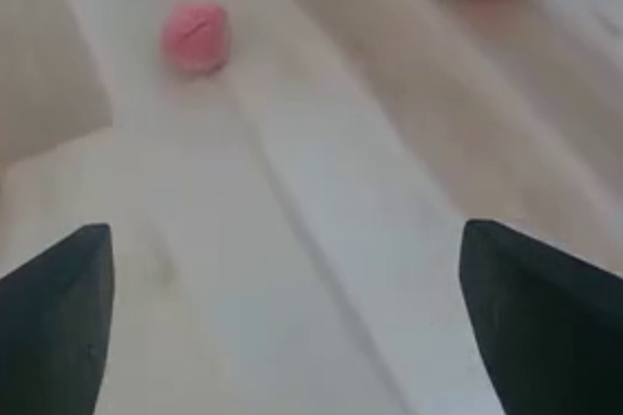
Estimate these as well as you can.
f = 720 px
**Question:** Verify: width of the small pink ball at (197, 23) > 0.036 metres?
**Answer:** no

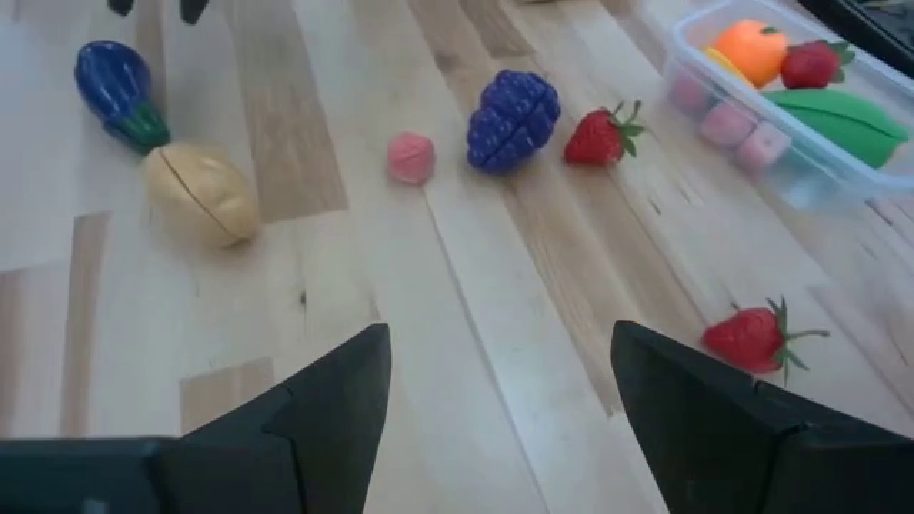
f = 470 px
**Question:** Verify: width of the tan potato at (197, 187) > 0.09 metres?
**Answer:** no

